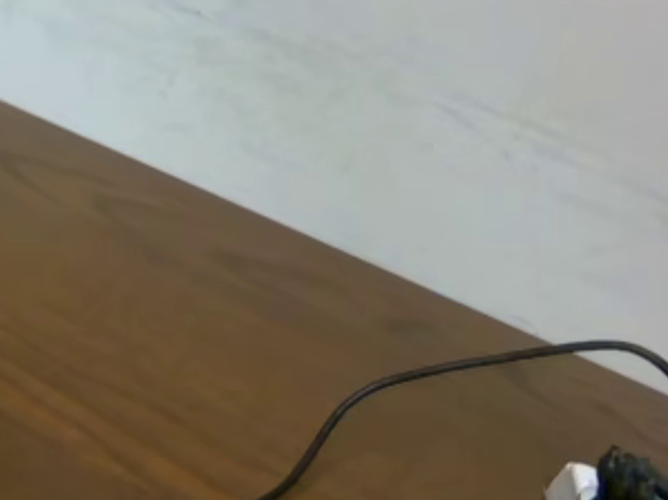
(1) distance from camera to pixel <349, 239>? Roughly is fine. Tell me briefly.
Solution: Roughly 63cm.
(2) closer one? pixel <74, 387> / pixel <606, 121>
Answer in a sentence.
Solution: Pixel <74, 387> is in front.
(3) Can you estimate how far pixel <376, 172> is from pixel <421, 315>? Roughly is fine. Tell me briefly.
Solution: Just about 12cm.
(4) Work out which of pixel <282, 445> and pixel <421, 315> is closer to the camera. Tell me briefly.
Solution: Going with pixel <282, 445>.
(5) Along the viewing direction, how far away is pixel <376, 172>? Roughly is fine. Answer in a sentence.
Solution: I'd estimate 61cm.
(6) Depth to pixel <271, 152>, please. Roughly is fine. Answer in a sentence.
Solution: The camera is 61cm from pixel <271, 152>.
